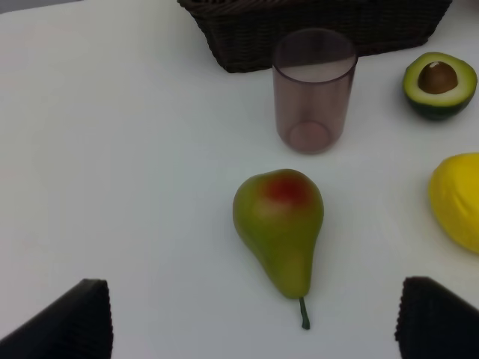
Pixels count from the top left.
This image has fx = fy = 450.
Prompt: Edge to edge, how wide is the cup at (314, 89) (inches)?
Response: 2.6 inches.

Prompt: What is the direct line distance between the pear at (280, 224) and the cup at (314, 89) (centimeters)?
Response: 10.9 centimeters.

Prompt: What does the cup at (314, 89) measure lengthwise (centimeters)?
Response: 11.1 centimeters.

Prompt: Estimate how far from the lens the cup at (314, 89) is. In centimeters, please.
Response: 35.3 centimeters.

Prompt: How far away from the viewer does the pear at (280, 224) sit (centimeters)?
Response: 33.3 centimeters.

